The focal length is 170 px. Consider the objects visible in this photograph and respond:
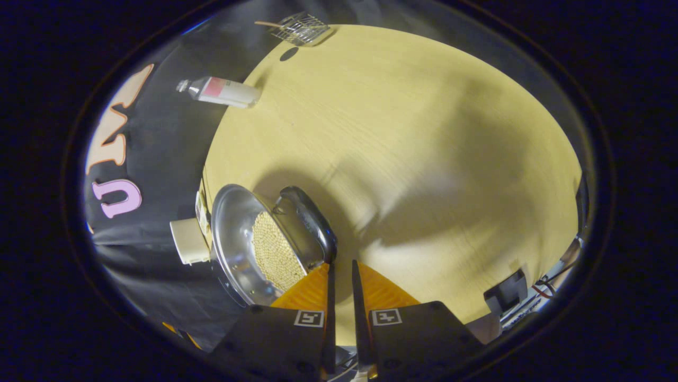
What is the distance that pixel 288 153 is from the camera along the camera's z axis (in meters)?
0.242

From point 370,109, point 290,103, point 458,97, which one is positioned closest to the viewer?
point 458,97

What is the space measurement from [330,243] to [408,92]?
0.650 feet

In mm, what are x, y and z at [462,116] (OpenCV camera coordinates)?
(122, -89, 121)

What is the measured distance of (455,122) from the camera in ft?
0.414

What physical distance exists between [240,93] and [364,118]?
0.925ft

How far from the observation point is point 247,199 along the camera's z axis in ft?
0.781

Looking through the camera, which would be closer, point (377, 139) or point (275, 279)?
point (377, 139)

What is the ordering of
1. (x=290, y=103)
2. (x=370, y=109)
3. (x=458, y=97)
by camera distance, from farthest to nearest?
(x=290, y=103) → (x=370, y=109) → (x=458, y=97)

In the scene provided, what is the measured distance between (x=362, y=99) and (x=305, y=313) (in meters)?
0.231

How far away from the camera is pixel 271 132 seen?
0.865 feet

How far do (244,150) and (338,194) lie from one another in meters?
0.256

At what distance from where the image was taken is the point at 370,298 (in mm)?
82

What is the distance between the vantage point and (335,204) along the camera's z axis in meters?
0.203

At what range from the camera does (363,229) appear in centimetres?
18.6

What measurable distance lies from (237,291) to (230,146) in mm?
388

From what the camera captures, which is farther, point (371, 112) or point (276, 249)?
point (276, 249)

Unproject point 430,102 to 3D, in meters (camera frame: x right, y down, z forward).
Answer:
(0.095, -0.111, 0.136)

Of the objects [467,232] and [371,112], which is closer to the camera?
[467,232]

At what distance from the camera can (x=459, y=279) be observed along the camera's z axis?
12.8 centimetres

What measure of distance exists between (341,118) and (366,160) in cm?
7.1

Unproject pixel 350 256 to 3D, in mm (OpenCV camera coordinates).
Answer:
(13, 85, 196)

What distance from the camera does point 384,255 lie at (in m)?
0.174
